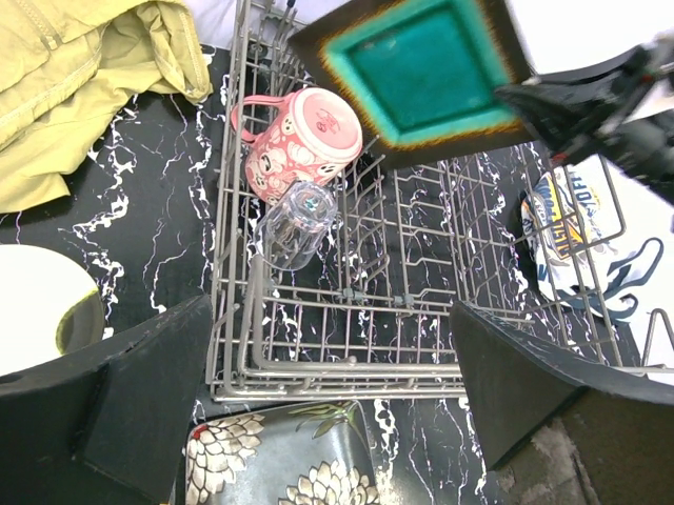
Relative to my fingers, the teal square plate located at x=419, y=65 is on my right.
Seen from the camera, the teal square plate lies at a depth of 15.8 in.
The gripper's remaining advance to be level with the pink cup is 9.9 in.
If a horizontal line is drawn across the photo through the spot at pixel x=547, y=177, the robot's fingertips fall below it.
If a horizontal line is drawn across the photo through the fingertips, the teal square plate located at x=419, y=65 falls above it.
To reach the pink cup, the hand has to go left.
